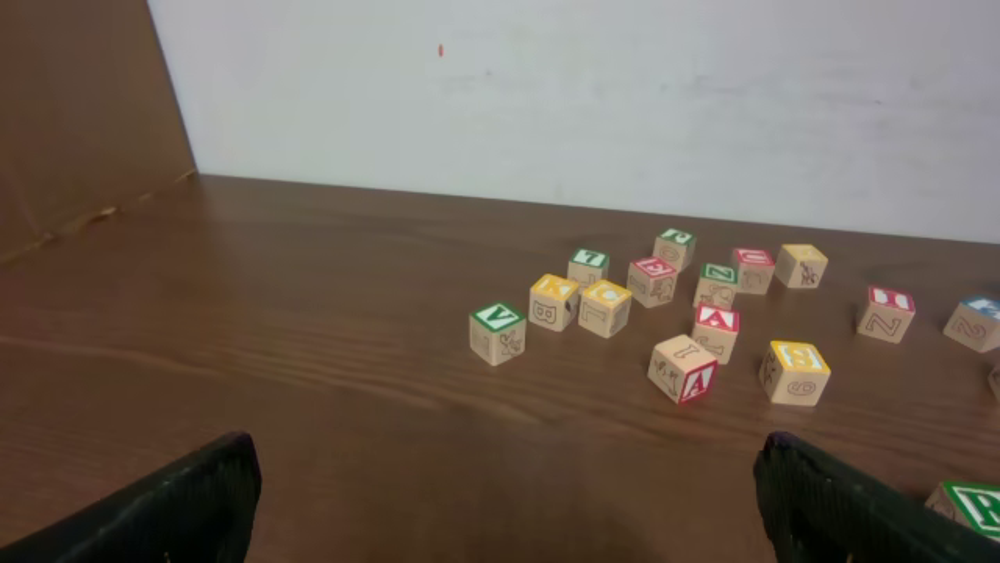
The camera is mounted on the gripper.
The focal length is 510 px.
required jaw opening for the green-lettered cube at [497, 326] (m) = 0.039
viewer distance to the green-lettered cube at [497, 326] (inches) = 14.0
